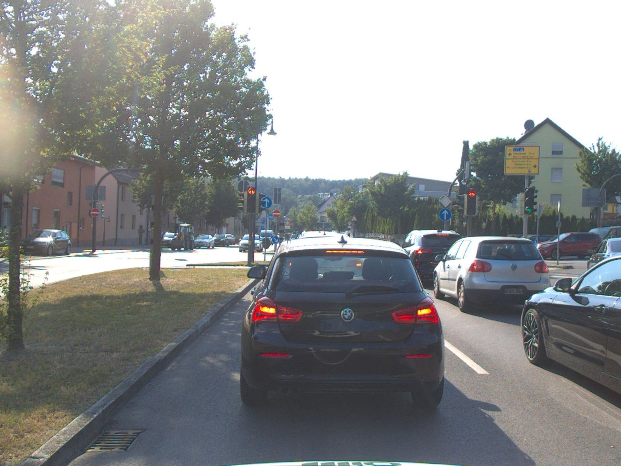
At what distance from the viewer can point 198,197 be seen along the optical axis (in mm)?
77139

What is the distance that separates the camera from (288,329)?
4.84 m

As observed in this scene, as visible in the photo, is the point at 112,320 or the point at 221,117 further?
the point at 221,117

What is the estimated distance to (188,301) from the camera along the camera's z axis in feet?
41.0

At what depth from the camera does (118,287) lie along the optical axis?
15.3 m

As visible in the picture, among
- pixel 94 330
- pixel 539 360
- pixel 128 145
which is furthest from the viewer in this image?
pixel 128 145

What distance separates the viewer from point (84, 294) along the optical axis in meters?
13.7

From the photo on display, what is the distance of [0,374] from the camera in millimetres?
5986

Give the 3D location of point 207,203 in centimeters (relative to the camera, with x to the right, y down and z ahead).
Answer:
(-1287, -353, 7851)

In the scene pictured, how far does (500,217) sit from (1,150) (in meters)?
54.6

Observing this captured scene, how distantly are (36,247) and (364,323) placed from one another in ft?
114

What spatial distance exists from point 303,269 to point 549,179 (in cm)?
6815

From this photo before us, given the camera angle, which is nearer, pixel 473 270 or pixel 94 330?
pixel 94 330

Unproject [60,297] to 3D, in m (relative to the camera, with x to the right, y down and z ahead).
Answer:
(-5.26, 1.29, 13.23)

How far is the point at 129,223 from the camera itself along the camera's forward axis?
64.6 meters

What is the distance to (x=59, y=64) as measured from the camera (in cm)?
650

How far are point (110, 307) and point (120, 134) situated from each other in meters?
5.81

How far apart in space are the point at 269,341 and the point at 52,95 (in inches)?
150

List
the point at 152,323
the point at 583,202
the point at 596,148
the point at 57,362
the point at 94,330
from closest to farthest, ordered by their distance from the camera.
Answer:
1. the point at 57,362
2. the point at 94,330
3. the point at 152,323
4. the point at 583,202
5. the point at 596,148

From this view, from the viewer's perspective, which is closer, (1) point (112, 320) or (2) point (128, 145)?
(1) point (112, 320)

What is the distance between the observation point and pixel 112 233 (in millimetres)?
61058

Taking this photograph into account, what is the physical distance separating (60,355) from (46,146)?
2.34 m

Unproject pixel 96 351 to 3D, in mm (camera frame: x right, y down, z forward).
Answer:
(-2447, 1289, 7200)
